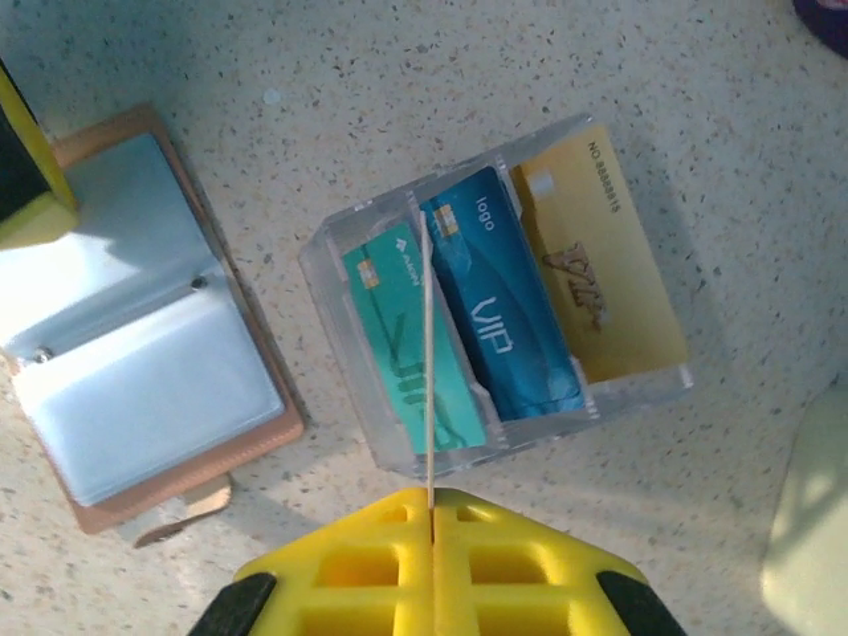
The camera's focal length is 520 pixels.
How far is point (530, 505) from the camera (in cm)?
23.6
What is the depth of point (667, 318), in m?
0.172
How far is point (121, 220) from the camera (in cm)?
21.8
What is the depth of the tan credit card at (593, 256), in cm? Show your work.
Physical span: about 8.4 cm
Opposite edges: (552, 146), (637, 373)
Apparent span = sqrt((637 - 552)^2 + (373 - 146)^2) = 242 px
Distance from the camera = focal length * physical span / apparent span = 520 * 8.4 / 242 = 18.0 cm
